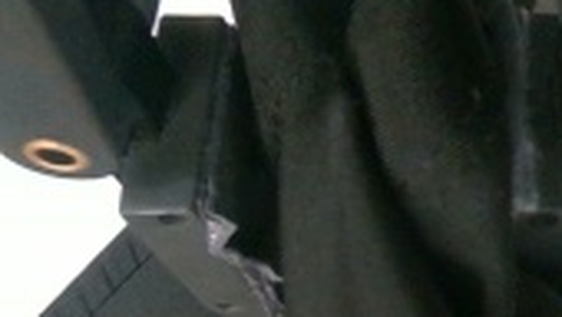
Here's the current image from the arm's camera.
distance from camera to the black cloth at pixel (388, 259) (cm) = 6.5
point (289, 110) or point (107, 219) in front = point (289, 110)
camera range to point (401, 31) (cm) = 6.4
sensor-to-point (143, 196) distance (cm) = 7.0
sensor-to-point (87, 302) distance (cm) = 12.7
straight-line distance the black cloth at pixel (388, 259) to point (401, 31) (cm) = 2.1
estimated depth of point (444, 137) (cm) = 6.2
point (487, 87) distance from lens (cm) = 6.4
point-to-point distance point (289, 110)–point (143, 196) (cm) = 1.5
